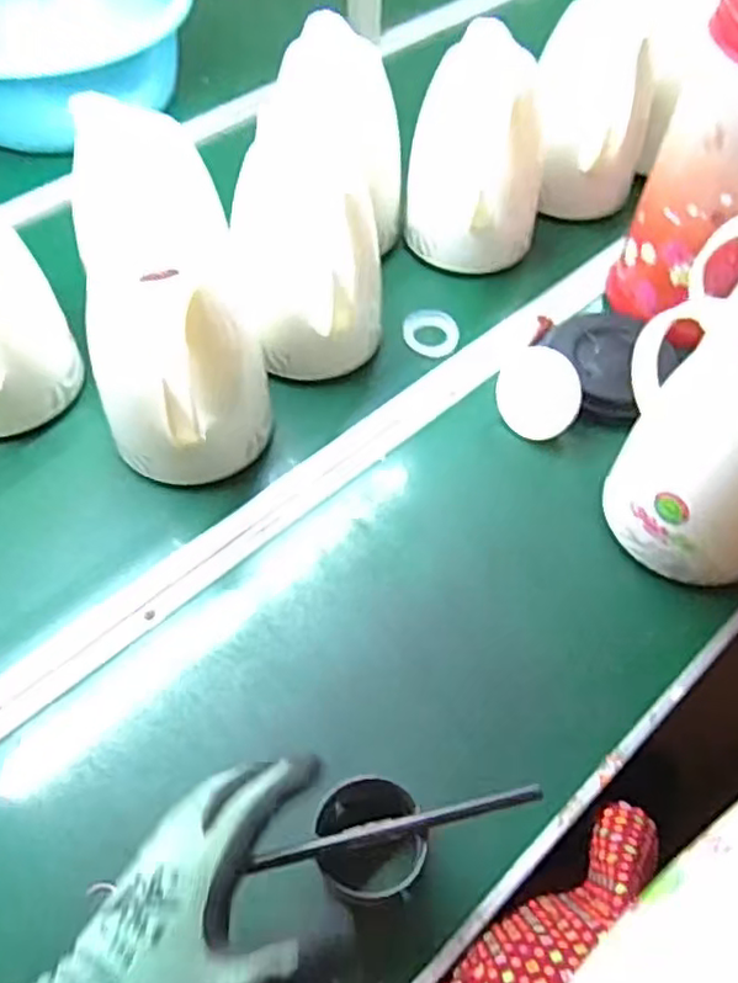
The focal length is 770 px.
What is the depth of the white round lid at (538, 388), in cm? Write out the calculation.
Edges: (538, 345), (538, 442)
Physical size ≈ 10.0 cm
Size in the image = 442 − 345 = 97 px
Distance from the camera = focal length × physical size ÷ size in the image = 770 × 10.0 ÷ 97 = 79.4 cm
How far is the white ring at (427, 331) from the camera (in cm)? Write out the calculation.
Edges: (402, 334), (460, 334)
Physical size ≈ 6.5 cm
Size in the image = 460 − 402 = 58 px
Distance from the camera = focal length × physical size ÷ size in the image = 770 × 6.5 ÷ 58 = 86.3 cm
